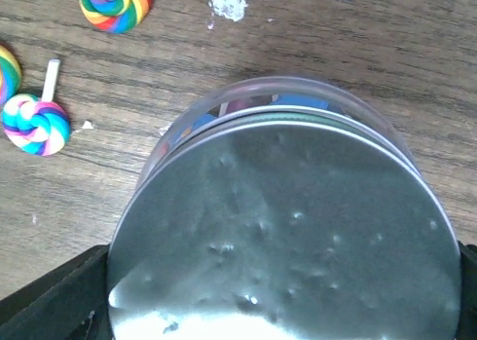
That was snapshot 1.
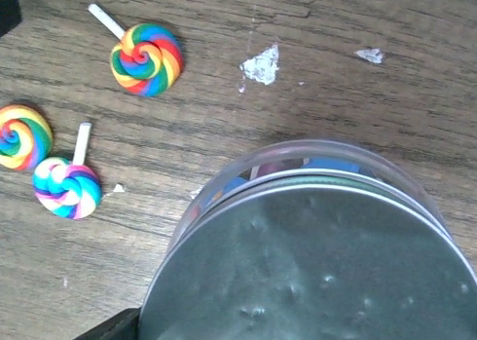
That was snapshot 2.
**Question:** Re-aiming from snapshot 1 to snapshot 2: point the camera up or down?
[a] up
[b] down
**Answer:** a

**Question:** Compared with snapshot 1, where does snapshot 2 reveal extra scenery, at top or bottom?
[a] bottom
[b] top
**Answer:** b

